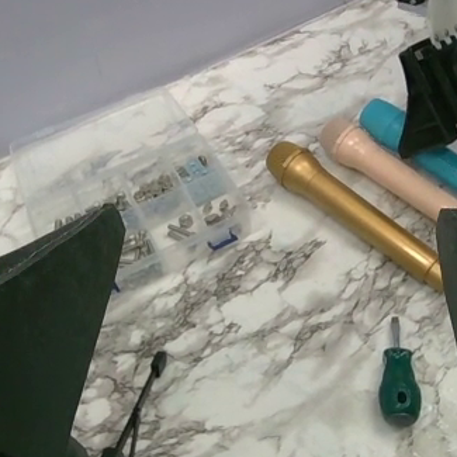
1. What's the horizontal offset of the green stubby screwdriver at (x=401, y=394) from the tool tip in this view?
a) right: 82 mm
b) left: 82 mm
a
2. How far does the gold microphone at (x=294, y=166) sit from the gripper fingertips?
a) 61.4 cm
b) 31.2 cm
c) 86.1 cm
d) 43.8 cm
d
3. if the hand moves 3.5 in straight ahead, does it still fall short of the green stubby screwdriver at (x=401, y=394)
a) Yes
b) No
b
